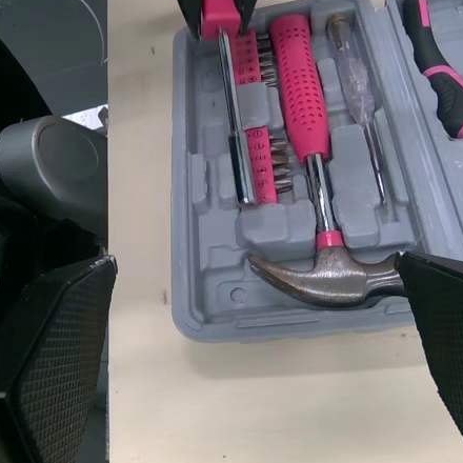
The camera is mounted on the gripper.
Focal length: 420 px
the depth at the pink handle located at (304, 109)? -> 216 mm
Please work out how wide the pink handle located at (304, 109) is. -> 21 mm
